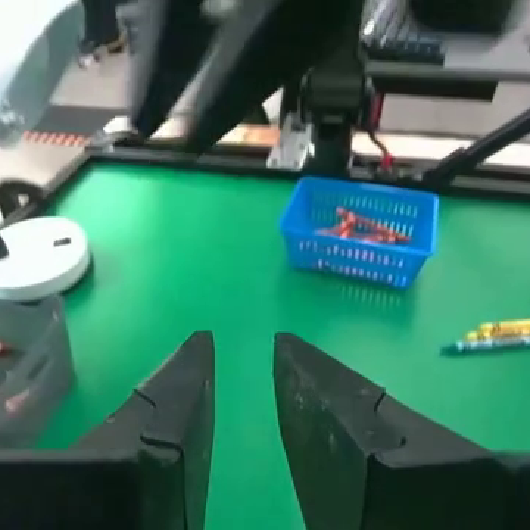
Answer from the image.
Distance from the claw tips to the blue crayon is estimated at 16.4 inches.
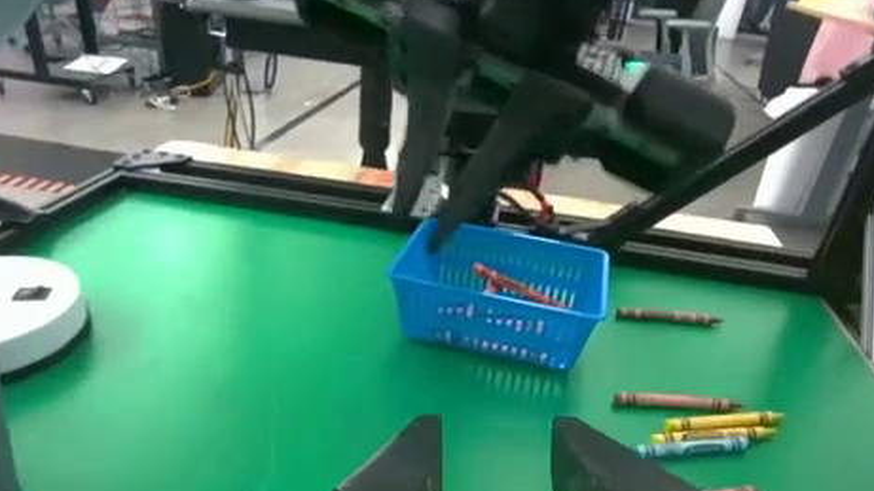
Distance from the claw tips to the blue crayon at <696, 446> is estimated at 12.3 inches.
